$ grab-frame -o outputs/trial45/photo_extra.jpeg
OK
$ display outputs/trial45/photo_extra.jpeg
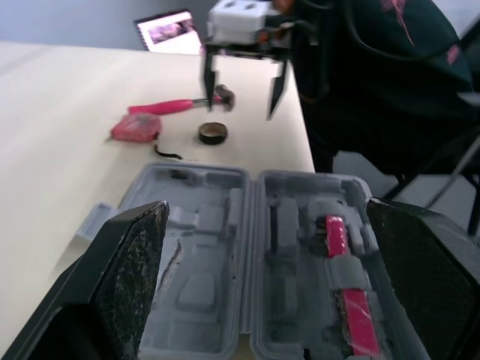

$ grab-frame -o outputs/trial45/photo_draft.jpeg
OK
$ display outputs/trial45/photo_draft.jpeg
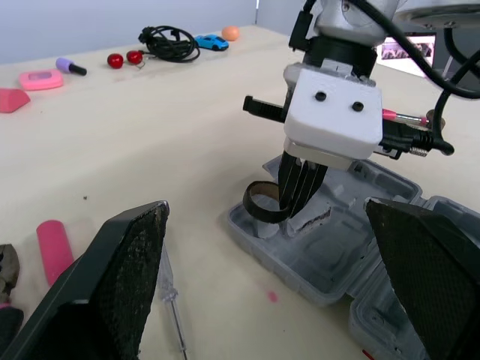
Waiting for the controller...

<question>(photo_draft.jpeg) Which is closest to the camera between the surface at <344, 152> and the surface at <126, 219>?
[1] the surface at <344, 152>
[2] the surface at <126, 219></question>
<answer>[2] the surface at <126, 219></answer>
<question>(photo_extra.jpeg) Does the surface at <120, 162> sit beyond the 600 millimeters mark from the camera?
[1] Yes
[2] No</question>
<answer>[2] No</answer>
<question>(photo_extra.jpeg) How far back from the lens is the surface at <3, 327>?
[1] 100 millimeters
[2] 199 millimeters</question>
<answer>[2] 199 millimeters</answer>
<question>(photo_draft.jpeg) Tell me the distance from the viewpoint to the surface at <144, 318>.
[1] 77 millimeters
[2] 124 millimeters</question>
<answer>[1] 77 millimeters</answer>
